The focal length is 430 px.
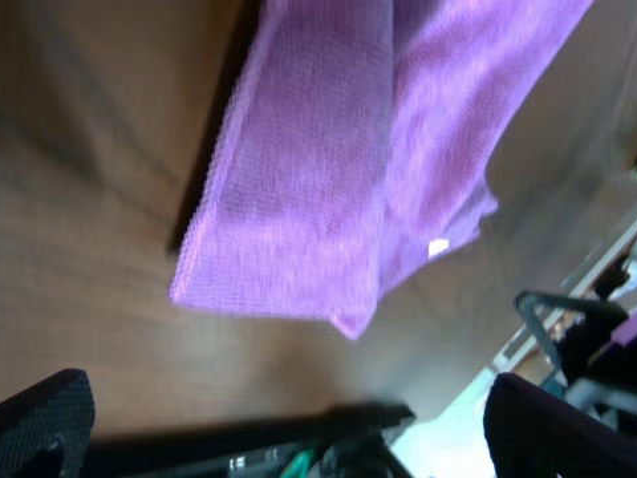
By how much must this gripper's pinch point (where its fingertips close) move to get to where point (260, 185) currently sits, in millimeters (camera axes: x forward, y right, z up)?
(39, -10, 51)

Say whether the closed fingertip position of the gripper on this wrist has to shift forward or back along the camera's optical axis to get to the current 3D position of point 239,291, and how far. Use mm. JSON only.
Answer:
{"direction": "forward", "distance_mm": 64}

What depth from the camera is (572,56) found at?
0.953 feet

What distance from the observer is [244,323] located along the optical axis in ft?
0.73

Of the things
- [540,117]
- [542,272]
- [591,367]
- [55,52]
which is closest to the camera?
[55,52]

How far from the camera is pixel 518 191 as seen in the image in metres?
0.38

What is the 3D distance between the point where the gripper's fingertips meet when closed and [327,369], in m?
0.26

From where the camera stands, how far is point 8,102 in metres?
0.10

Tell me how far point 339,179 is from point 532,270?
58.0cm

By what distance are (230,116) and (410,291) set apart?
0.27m

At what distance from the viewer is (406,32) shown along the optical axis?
0.14 m

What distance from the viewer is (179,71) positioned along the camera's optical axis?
0.395 ft

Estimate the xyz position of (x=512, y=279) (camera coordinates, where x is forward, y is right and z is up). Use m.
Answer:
(0.588, 0.255, -0.053)

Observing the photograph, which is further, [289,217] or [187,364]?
[187,364]

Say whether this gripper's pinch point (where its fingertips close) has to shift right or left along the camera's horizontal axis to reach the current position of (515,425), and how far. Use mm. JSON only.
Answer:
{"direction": "right", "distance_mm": 47}

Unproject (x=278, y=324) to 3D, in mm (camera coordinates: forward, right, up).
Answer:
(246, -24, -49)

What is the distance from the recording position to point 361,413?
19.33 inches

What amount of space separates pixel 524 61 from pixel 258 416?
10.48 inches

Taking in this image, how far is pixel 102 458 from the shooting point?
198mm

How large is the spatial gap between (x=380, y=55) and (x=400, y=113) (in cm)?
4.4

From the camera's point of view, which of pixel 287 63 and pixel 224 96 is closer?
pixel 287 63

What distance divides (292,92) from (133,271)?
0.286ft

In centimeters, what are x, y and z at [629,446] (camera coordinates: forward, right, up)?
(6.7, 4.6, -3.1)

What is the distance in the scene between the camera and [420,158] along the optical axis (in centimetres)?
18.0

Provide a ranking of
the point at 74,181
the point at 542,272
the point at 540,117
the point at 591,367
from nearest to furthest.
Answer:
the point at 74,181 → the point at 540,117 → the point at 591,367 → the point at 542,272

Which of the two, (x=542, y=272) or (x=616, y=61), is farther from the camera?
(x=542, y=272)

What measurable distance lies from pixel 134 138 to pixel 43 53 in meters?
0.03
